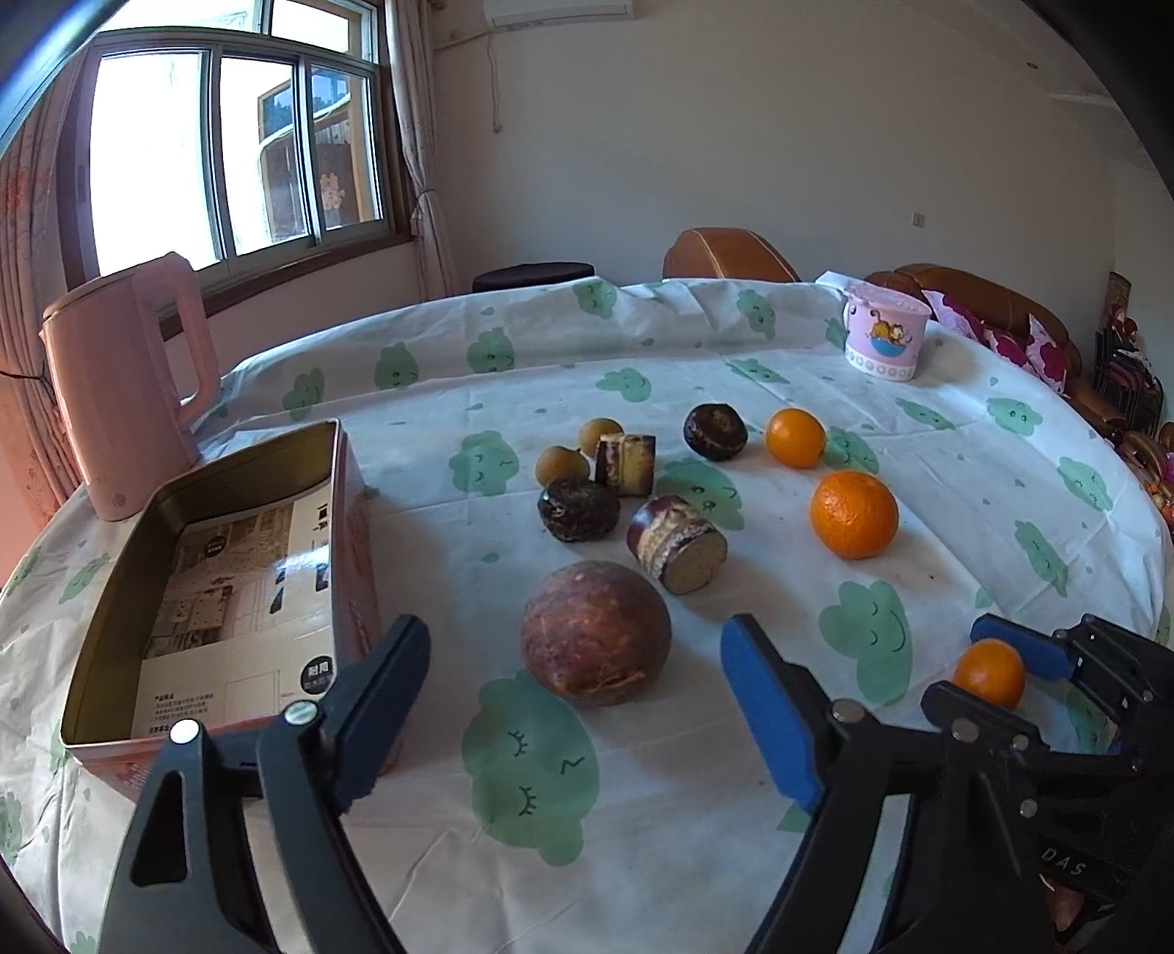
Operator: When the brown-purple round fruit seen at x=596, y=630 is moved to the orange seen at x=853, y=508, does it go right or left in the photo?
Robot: right
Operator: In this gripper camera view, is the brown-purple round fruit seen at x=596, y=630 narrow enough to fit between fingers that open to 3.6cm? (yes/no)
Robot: no
